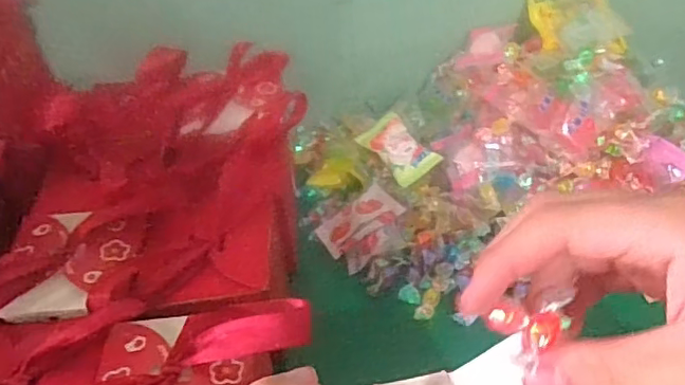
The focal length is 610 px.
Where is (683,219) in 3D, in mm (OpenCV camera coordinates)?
(113, 9, 190)

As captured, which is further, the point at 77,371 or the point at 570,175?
the point at 570,175

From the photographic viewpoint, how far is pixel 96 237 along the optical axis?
0.40 meters

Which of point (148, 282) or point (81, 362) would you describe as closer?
point (81, 362)

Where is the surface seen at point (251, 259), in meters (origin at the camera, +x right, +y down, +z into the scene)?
(-0.056, 0.042, 0.388)

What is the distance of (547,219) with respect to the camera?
0.666 ft

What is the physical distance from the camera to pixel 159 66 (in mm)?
514

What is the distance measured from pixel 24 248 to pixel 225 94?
19.2 centimetres

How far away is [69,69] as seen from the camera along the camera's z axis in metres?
0.54

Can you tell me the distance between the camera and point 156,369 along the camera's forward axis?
0.33m

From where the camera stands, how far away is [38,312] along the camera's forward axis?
14.66 inches

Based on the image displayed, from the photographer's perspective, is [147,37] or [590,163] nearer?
[590,163]

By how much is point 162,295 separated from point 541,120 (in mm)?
299

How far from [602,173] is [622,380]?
30.4 centimetres

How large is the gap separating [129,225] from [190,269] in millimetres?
57

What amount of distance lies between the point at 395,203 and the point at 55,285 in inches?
9.69

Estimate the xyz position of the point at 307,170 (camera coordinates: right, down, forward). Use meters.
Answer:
(-0.033, -0.021, 0.591)

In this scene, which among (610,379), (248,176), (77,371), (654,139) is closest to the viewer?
(610,379)

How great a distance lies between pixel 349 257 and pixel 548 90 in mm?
210

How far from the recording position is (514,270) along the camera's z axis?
0.680 ft

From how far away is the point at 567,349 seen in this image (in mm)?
205

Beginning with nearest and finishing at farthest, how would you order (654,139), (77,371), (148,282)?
1. (77,371)
2. (148,282)
3. (654,139)

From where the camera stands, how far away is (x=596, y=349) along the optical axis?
0.20 m
